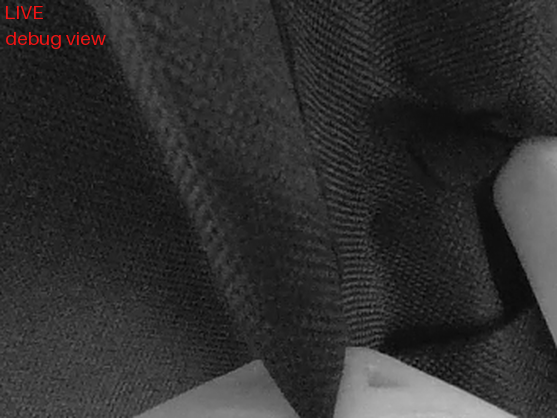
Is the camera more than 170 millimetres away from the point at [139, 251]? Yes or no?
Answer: no
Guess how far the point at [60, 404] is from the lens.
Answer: about 123 millimetres
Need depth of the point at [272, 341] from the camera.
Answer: about 69 millimetres
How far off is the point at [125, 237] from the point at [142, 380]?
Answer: about 31 millimetres
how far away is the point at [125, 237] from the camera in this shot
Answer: about 108 millimetres
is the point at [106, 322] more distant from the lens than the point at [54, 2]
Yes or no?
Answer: yes
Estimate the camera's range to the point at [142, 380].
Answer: about 122 millimetres
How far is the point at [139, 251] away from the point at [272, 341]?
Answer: about 47 millimetres
